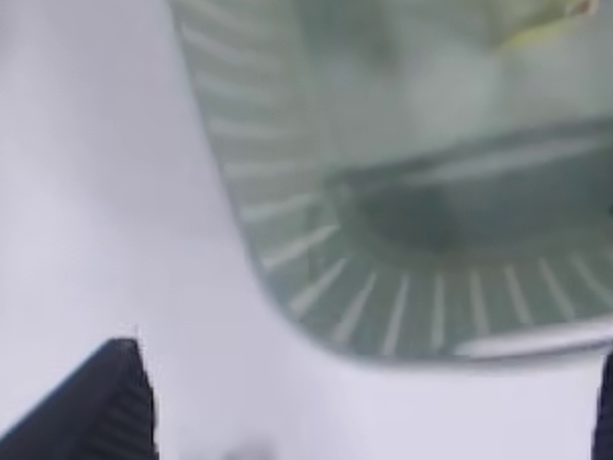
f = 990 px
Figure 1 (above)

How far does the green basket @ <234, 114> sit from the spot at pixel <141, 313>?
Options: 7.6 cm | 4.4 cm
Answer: 7.6 cm
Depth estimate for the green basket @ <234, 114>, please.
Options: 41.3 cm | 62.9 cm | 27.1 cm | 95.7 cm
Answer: 27.1 cm
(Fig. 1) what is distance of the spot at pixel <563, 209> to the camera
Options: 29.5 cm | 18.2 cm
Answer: 29.5 cm
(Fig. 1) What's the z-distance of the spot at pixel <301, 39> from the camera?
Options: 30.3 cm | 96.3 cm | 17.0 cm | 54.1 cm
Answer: 30.3 cm
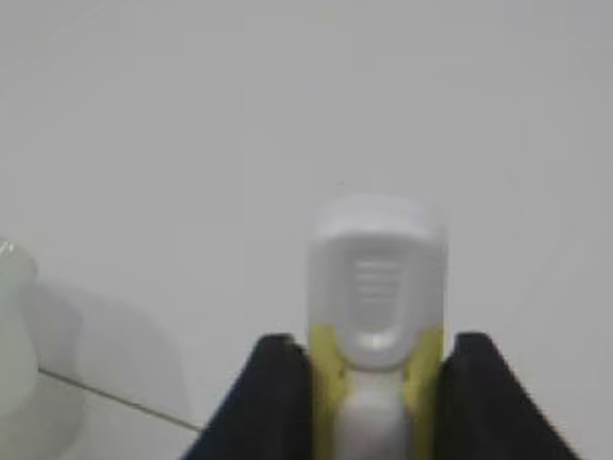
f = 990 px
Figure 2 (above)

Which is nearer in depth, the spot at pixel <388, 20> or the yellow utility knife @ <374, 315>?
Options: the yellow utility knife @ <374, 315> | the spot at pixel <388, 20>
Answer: the yellow utility knife @ <374, 315>
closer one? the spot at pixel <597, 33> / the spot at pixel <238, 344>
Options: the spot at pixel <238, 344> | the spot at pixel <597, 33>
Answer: the spot at pixel <238, 344>
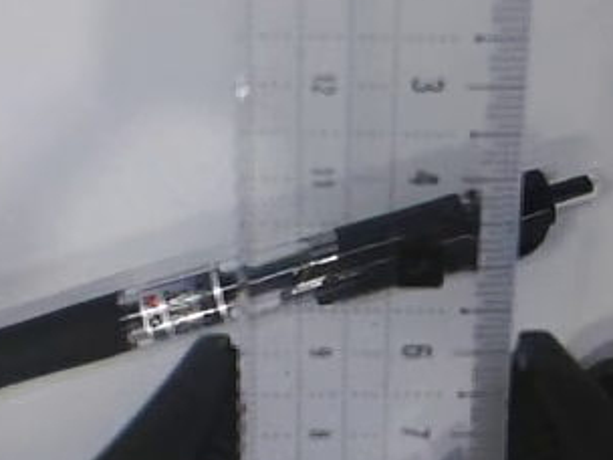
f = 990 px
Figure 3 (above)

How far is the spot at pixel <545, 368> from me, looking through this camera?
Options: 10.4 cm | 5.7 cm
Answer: 10.4 cm
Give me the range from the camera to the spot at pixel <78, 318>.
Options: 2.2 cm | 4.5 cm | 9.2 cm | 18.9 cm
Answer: 18.9 cm
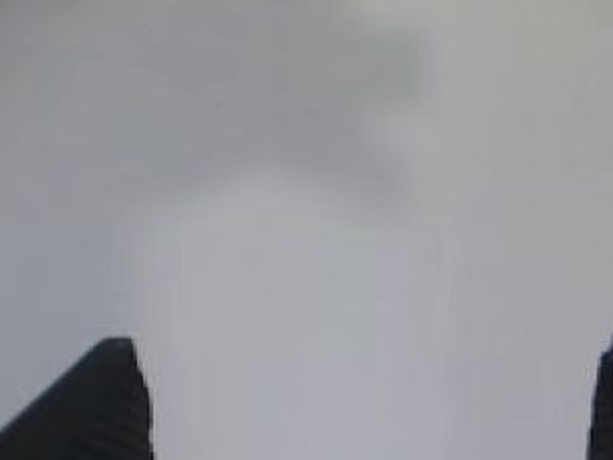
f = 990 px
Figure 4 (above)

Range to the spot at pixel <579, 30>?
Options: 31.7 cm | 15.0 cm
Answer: 31.7 cm
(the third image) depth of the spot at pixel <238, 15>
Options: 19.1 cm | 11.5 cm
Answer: 19.1 cm
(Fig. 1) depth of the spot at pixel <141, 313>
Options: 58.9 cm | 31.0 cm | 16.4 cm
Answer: 31.0 cm
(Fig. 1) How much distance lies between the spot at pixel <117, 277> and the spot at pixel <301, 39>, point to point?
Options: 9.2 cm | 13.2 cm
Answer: 9.2 cm
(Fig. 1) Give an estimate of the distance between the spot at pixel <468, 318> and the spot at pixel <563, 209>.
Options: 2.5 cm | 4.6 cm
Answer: 4.6 cm
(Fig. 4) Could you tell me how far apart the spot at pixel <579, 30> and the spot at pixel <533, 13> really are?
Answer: 1.7 cm
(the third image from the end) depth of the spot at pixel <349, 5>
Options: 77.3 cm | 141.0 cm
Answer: 77.3 cm
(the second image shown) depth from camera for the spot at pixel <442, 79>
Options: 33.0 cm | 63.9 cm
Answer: 63.9 cm
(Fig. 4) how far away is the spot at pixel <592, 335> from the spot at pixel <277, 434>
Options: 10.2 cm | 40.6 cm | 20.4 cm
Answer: 10.2 cm
